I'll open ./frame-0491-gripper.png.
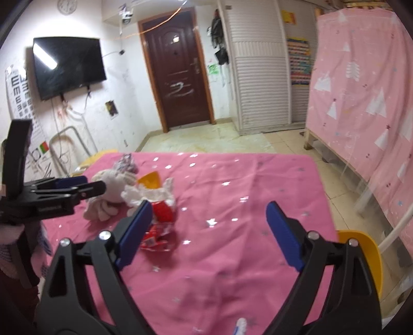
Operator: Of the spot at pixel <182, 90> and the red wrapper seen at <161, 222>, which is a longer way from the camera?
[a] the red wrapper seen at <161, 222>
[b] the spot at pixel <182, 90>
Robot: [b] the spot at pixel <182, 90>
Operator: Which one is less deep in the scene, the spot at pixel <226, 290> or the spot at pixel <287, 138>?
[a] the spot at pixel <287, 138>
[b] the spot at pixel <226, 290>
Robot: [b] the spot at pixel <226, 290>
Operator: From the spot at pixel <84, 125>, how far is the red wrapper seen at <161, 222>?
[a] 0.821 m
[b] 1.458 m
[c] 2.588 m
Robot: [b] 1.458 m
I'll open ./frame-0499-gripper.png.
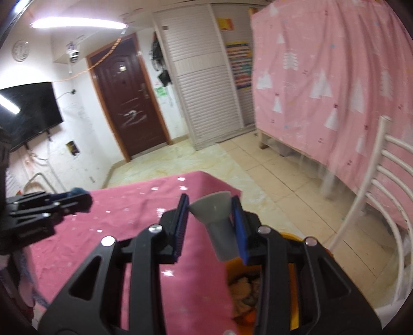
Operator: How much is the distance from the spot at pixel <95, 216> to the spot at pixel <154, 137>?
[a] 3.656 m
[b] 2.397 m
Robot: [b] 2.397 m
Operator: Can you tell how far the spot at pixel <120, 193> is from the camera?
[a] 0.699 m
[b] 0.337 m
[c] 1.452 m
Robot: [b] 0.337 m
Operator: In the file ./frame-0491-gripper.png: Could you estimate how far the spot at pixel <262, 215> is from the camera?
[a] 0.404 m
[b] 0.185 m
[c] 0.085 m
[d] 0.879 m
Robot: [b] 0.185 m
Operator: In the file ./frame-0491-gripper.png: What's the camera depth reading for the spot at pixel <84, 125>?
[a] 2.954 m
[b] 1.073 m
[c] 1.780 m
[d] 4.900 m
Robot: [b] 1.073 m
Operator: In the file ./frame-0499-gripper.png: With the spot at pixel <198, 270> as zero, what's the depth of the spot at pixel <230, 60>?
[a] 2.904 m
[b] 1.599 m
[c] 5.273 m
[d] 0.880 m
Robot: [b] 1.599 m
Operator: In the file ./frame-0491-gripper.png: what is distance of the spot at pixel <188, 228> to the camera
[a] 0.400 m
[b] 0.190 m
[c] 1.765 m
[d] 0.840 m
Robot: [b] 0.190 m
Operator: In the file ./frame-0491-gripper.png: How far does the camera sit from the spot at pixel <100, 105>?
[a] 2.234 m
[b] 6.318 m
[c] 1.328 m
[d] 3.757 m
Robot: [c] 1.328 m
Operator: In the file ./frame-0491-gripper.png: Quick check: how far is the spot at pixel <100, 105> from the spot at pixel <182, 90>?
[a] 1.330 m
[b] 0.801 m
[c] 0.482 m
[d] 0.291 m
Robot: [a] 1.330 m
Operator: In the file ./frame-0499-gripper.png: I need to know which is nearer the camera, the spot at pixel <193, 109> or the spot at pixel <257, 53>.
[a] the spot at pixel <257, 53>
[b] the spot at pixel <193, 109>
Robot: [a] the spot at pixel <257, 53>
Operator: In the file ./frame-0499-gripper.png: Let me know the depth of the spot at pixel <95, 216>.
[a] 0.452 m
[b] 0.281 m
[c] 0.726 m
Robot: [b] 0.281 m
